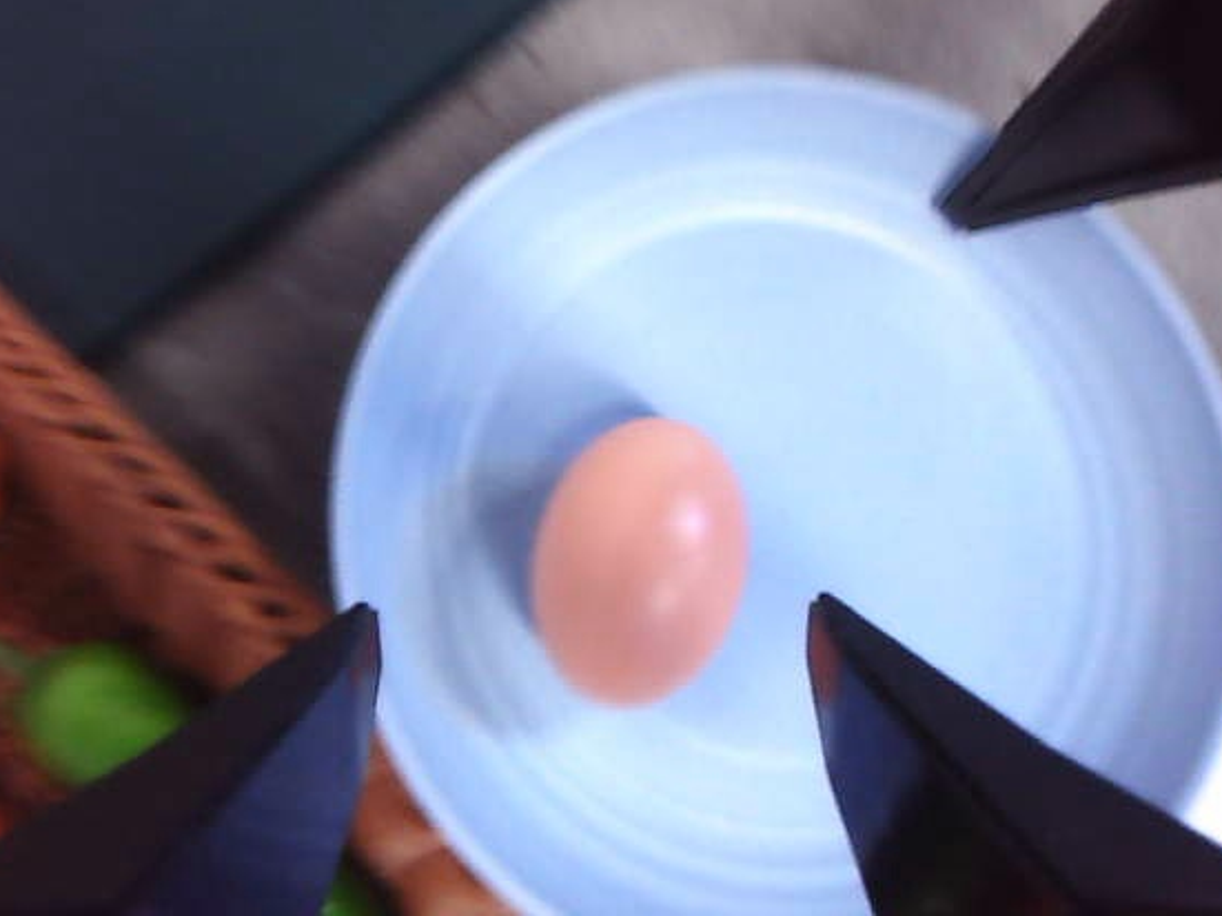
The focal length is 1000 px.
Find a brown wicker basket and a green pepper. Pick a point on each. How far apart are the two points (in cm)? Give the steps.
Brown wicker basket: at (116, 544), depth ~ 24.6 cm
Green pepper: at (89, 704), depth ~ 22.5 cm
Difference across the image ~ 3.2 cm
Depth difference = 24.6 - 22.5 = 2.1 cm
Distance = sqrt(difference across the image**2 + depth difference**2) = sqrt(3.2**2 + 2.1**2) = 3.8 cm
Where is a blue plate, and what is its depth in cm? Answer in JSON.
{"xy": [976, 429], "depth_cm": 27.0}
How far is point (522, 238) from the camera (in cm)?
27.0
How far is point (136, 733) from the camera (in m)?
0.22
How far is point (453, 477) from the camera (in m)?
0.26
